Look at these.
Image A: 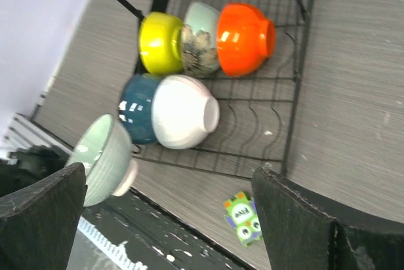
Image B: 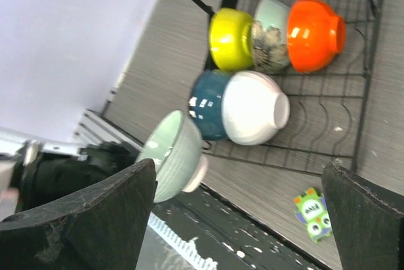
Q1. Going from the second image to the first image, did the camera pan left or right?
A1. Right

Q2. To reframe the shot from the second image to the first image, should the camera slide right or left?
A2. Right

